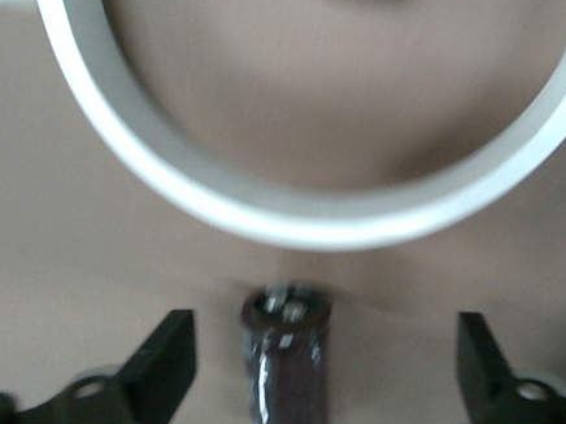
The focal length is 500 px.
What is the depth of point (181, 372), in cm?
14.2
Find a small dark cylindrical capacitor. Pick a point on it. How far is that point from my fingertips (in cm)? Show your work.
Where the fingertips would meet: pixel (325, 344), depth ~ 16.4 cm
Small dark cylindrical capacitor: pixel (284, 318), depth ~ 15.7 cm
Forward = object depth - fingertip depth = 15.7 - 16.4 = -0.7 cm
Right of the fingertips ~ -1.2 cm
Down from the fingertips ~ -1.1 cm
Straight-line distance = sqrt(forward**2 + right**2 + down**2) = sqrt((-0.7)**2 + (-1.2)**2 + (-1.1)**2) = 1.8 cm
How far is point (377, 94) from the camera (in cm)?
15.6
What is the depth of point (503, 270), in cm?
16.5
